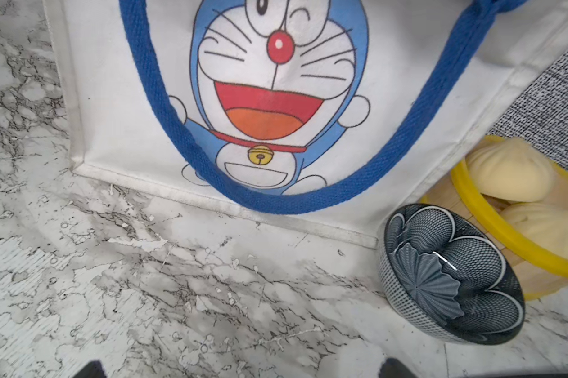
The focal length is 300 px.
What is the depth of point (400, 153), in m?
0.184
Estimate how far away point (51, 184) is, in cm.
27.6
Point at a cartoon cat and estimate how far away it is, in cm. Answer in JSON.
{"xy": [278, 44], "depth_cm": 17.9}
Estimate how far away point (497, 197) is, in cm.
32.0
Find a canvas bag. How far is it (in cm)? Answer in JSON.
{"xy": [281, 86], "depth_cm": 19.6}
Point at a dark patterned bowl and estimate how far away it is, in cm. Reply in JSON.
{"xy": [449, 280], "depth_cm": 28.3}
